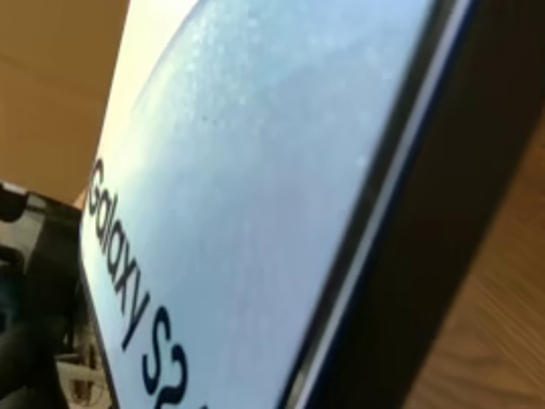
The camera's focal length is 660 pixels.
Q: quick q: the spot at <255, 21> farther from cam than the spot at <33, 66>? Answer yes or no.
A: no
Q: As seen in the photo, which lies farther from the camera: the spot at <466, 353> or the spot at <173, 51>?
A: spot at <466, 353>
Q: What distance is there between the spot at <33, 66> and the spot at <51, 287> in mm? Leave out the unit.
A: 2853
